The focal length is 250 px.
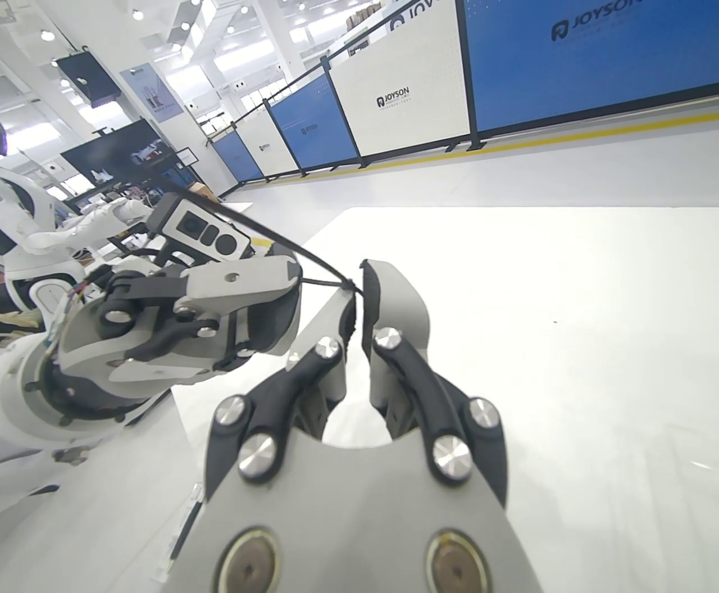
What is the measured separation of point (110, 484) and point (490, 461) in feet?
6.397

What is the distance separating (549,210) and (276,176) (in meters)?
4.772

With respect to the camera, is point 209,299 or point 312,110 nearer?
point 209,299

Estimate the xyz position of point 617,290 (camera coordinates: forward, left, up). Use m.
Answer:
(0.267, -0.255, -0.013)

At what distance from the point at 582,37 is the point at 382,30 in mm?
1509

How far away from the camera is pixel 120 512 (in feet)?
3.467

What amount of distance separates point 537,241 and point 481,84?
7.670 ft

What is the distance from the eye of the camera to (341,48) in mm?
2416

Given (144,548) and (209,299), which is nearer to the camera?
(209,299)

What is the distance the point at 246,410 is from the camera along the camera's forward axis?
0.068 m

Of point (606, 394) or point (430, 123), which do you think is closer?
point (606, 394)

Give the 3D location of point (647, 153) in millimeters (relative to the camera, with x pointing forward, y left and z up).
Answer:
(1443, -1551, 721)

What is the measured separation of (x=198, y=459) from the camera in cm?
31.5

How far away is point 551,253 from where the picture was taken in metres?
0.331

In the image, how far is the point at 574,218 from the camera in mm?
358

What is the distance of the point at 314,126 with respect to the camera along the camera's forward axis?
3210 millimetres

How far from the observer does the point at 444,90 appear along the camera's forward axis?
220.9cm

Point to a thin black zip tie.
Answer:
[264, 232]
